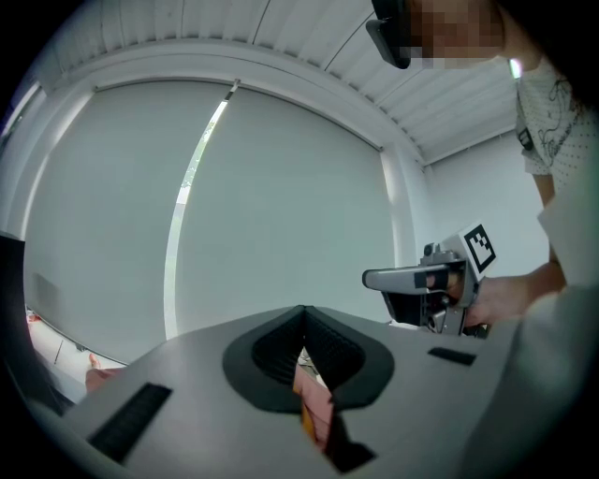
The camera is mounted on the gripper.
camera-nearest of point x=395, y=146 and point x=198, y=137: Point x=198, y=137
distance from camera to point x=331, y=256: 1.0 m
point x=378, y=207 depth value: 1.3 m
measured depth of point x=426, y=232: 1.3 m
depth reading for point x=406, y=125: 1.3 m
